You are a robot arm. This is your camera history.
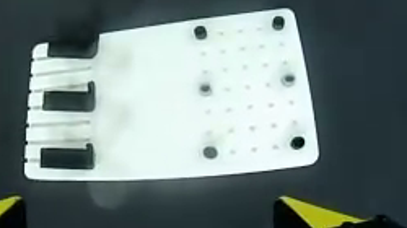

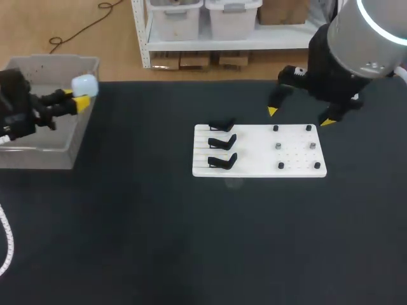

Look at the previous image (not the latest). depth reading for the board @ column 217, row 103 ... 323mm
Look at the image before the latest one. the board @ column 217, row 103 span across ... 157mm
